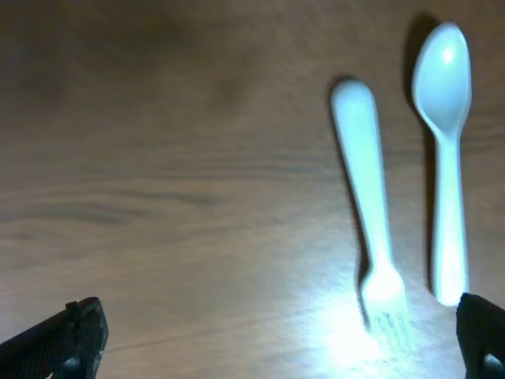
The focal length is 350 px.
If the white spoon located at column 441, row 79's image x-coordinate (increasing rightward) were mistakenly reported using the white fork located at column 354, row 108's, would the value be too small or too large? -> too small
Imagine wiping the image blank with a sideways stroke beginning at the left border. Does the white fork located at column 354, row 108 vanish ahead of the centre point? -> no
